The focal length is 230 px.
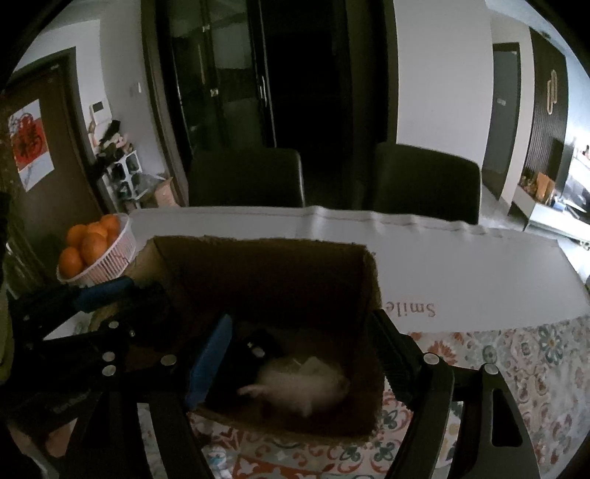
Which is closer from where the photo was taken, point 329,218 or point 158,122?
point 329,218

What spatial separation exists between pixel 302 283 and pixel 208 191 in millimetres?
523

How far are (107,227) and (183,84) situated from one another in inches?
51.94

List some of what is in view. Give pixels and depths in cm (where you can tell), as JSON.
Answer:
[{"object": "plush toy", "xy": [306, 383]}, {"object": "table", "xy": [461, 273], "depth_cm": 33.3}, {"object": "cardboard box", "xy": [372, 280], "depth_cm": 15.6}]

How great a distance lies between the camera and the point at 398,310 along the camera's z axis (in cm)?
29.9

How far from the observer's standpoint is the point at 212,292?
0.26 metres

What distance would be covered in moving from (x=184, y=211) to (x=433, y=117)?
1.25 m

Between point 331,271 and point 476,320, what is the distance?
0.27 meters

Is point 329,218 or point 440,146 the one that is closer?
point 329,218

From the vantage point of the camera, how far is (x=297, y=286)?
22.3cm

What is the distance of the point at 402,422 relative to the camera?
7.20 inches

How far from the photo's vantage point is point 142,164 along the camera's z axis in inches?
56.41

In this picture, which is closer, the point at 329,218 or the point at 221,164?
the point at 329,218

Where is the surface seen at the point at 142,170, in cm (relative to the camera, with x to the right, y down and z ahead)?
(-129.2, -69.4, 146.4)

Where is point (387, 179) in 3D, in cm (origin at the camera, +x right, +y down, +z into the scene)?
(25.8, -21.5, 60.2)

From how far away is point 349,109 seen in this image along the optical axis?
1144 millimetres

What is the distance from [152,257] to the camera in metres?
0.22

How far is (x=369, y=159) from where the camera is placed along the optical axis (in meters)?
1.34
